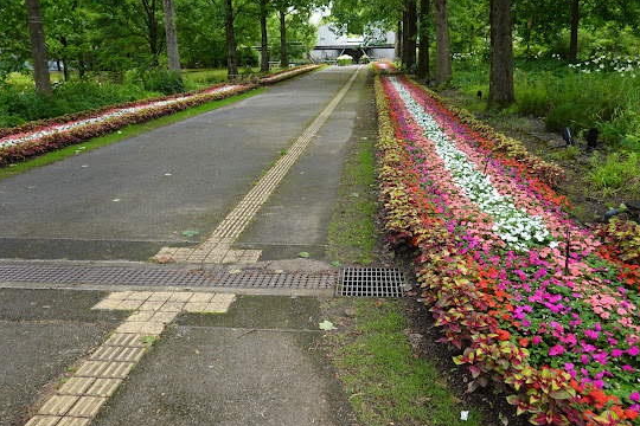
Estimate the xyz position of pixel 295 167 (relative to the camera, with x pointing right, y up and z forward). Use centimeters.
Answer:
(-46, 87, 866)

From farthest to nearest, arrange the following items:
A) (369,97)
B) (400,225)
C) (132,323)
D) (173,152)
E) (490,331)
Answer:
(369,97), (173,152), (400,225), (132,323), (490,331)

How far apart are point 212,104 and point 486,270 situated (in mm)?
16452

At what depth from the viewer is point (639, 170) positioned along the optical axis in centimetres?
575

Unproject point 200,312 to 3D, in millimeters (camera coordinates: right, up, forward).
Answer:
(-956, -802, 3704)

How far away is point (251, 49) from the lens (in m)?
55.9

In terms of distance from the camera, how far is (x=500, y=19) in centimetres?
1107

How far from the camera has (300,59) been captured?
7522 centimetres

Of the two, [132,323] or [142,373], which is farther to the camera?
[132,323]

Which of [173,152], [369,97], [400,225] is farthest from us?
[369,97]

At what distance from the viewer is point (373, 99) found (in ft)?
64.9

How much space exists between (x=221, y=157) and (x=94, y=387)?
6909mm

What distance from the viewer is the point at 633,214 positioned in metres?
4.90

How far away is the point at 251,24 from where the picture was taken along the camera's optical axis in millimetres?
38777

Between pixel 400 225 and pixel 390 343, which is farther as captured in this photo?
pixel 400 225

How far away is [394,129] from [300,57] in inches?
2708

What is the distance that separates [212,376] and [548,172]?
5201mm

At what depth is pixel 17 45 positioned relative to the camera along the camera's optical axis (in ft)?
85.7

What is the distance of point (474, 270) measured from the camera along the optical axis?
3482 millimetres

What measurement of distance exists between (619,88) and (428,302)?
312 inches

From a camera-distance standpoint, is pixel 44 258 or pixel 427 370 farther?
pixel 44 258

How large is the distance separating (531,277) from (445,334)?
34.1 inches

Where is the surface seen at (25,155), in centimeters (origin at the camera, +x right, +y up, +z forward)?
(-588, 115, 912)
